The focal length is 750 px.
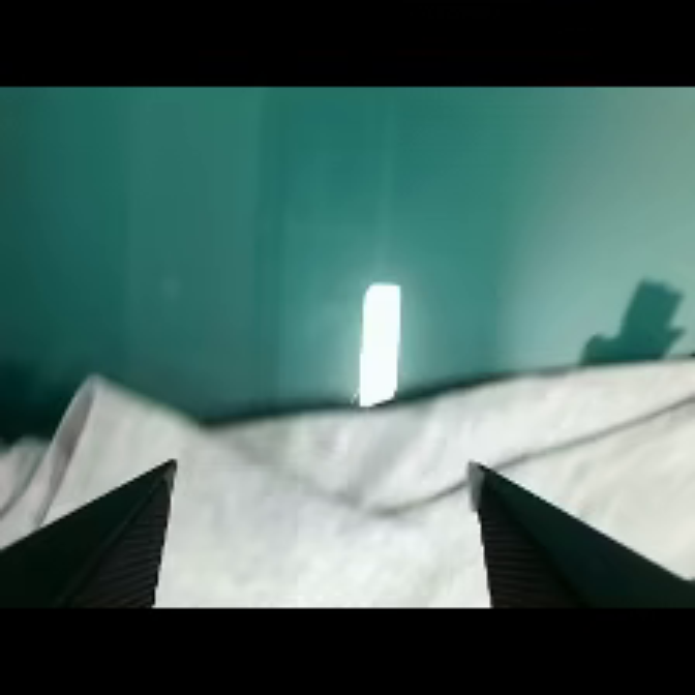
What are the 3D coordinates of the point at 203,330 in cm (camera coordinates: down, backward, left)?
(-1.0, -24.8, 4.0)

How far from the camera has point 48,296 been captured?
0.711 ft

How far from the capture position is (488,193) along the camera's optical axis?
326mm

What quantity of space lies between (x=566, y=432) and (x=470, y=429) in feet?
0.235

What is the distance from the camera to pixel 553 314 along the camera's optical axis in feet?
1.187

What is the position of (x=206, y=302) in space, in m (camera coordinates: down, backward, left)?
(-0.019, -0.247, 0.039)

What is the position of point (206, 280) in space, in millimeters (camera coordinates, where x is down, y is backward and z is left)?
(-26, -247, 39)

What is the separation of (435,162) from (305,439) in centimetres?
12.5

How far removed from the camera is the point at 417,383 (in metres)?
0.310

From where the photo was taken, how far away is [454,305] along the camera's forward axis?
31.9 centimetres

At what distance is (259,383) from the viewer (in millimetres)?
263

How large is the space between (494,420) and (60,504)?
0.646 ft

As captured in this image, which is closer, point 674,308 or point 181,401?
point 181,401

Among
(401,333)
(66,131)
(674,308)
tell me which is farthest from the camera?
(674,308)

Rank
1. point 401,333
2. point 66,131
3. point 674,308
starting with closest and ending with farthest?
point 66,131
point 401,333
point 674,308

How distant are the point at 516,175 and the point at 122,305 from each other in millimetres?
193

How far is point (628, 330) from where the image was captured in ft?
1.314

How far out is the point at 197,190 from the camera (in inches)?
9.51

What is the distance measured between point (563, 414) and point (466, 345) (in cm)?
8.0

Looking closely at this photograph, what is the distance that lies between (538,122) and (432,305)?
0.103 meters

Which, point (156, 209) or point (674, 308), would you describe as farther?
point (674, 308)

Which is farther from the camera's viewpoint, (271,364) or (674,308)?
(674,308)

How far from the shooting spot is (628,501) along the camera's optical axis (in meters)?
0.416
